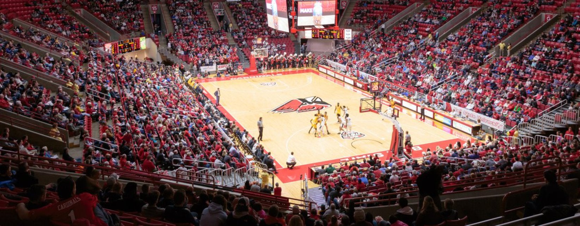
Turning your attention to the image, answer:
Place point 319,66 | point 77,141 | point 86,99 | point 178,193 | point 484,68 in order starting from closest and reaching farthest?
point 178,193, point 77,141, point 86,99, point 484,68, point 319,66

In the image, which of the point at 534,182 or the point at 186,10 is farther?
the point at 186,10

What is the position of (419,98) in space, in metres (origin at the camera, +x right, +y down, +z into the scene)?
(8.21, -0.93, 33.19)

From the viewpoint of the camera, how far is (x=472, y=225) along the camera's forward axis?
7410 millimetres

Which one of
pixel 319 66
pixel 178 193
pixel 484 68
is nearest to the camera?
pixel 178 193

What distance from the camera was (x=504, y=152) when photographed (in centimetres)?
1877

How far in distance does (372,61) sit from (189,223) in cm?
3594

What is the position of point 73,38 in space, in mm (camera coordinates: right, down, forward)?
(-15132, -5212, 36656)

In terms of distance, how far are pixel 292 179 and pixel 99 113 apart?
8110mm

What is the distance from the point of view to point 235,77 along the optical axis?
44.3m

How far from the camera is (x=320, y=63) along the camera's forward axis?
47.4m

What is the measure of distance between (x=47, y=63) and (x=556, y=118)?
23.6 metres

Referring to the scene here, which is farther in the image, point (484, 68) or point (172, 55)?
point (172, 55)

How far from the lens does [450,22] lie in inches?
1624

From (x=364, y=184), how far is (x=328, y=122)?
13.6m

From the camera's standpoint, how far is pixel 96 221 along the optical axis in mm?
6508

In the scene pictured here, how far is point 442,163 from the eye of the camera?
727 inches

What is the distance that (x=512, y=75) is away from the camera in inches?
1182

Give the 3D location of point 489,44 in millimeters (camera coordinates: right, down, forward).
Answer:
(13354, -4589, 35094)

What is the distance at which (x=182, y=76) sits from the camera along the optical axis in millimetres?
40438

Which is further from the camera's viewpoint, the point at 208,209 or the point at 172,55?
the point at 172,55

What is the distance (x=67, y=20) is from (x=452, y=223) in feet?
128

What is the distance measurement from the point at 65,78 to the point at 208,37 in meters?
27.0
